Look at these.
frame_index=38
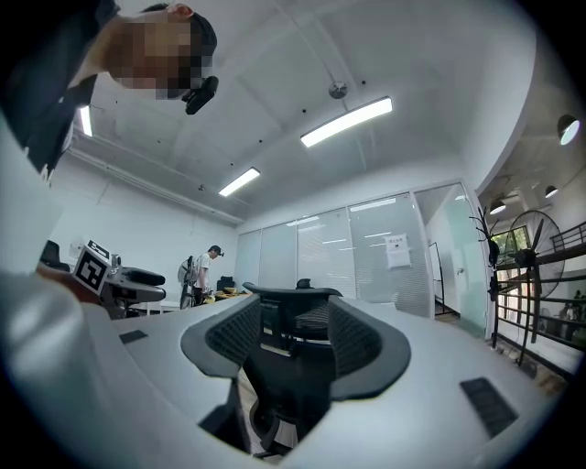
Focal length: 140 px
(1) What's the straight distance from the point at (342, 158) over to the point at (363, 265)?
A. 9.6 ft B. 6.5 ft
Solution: B
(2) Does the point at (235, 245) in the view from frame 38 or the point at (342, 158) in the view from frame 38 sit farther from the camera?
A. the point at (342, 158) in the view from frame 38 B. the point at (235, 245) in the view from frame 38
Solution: B
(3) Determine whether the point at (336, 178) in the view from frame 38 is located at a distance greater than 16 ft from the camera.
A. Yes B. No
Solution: B
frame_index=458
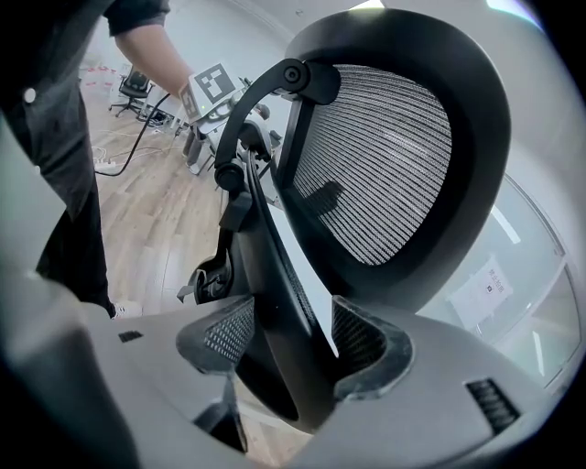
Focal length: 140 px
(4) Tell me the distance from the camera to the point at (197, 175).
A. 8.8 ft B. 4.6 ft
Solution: B
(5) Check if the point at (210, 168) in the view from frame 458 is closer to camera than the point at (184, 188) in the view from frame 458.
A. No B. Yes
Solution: A
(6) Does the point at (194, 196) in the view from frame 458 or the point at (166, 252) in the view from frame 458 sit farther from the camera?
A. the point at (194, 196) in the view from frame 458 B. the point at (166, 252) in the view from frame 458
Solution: A
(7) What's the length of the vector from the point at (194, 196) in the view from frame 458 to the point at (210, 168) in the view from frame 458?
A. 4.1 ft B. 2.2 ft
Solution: B
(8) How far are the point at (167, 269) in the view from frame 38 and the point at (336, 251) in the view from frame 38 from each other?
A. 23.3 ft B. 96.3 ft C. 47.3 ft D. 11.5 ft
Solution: D
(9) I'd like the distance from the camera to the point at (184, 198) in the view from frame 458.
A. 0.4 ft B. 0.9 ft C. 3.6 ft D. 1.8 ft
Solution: C
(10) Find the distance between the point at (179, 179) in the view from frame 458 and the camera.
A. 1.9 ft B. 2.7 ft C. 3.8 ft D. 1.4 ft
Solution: C
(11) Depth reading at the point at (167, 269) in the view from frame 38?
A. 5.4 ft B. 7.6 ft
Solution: B
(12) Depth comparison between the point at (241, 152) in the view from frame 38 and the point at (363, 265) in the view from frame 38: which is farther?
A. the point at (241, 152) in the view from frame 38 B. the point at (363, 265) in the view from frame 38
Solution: A
